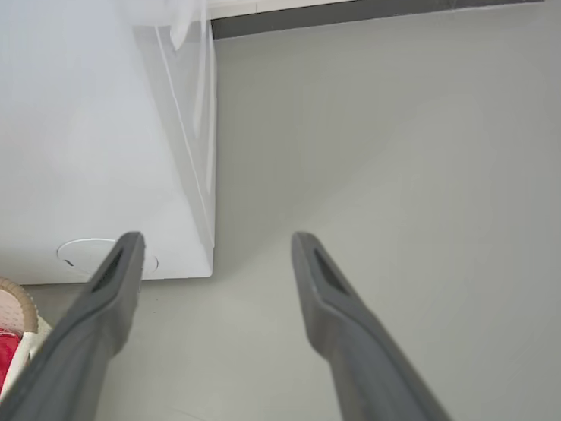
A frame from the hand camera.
- point <60, 20> vs point <252, 61> closest: Point <60, 20>
- point <171, 344> distance from lens: 0.439 m
- point <280, 327> depth value: 0.456 m
- point <197, 365> depth value: 0.425 m
- larger camera distance point <395, 386> or point <37, 131>: Point <37, 131>
- measured distance point <395, 386> to point <37, 131>: 0.269 m
